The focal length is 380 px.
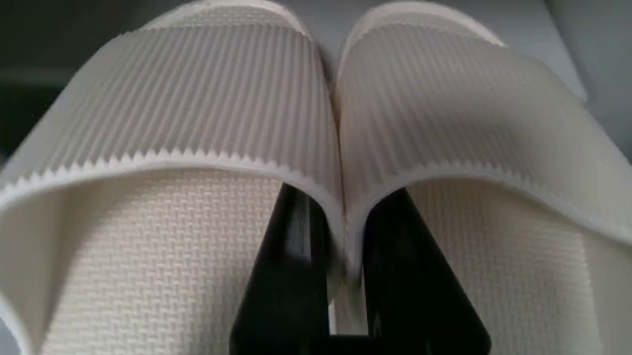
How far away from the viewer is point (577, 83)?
0.222 metres

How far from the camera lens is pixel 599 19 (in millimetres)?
205

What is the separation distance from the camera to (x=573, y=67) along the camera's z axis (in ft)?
0.731

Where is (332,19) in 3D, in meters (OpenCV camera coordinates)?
(0.009, -0.095, 0.229)

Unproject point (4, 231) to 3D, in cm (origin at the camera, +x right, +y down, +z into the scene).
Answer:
(-8.8, 1.5, 10.8)

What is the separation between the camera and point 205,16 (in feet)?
0.584

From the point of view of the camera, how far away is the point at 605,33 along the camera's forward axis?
202mm

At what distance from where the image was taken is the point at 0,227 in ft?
0.347

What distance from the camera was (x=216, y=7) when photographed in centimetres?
18.3

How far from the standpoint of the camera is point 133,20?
0.733ft

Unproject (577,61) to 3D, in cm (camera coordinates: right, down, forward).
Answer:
(14.9, -6.6, 22.0)

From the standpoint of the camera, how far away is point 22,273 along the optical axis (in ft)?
0.390
